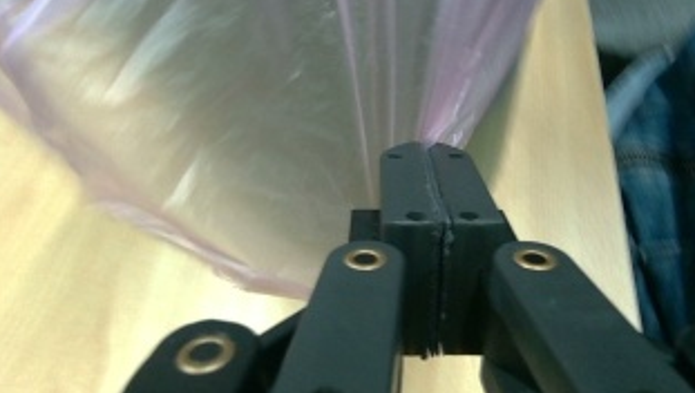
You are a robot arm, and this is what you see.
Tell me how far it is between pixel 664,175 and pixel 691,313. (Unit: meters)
0.080

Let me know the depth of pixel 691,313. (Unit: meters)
0.213

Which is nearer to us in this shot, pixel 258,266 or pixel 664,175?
pixel 258,266

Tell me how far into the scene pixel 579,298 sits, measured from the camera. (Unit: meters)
0.064

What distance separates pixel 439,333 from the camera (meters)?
0.089

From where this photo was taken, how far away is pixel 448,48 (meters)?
0.170

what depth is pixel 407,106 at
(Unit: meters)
0.175

